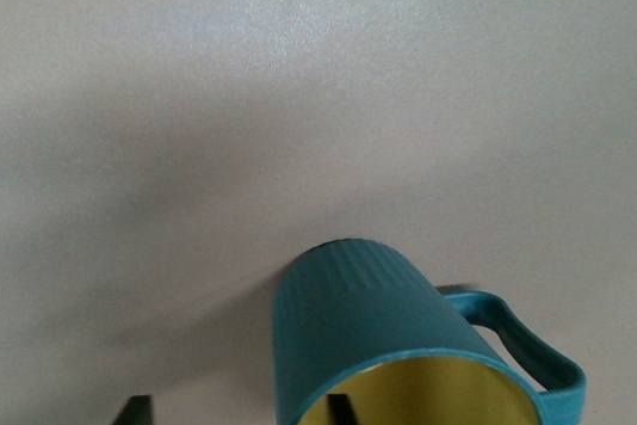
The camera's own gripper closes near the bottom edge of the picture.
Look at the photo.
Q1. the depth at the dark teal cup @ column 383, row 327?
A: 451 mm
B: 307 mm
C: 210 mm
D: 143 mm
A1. D

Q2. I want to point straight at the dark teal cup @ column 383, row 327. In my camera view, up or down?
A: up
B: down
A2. A

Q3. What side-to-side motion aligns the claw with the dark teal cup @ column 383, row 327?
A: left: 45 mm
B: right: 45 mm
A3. B

